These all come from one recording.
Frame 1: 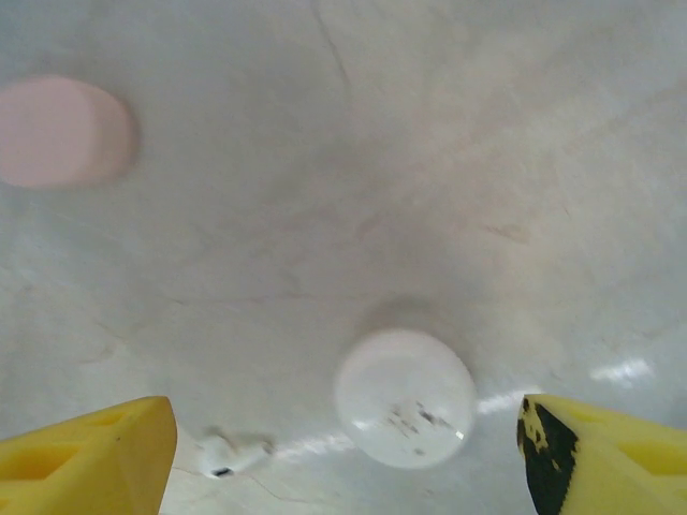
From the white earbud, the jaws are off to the right as seen in the photo.
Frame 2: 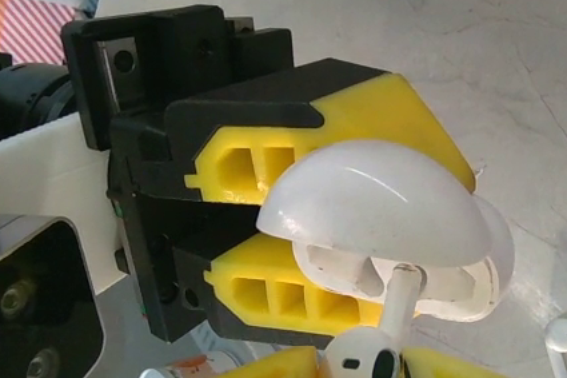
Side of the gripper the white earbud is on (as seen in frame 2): right
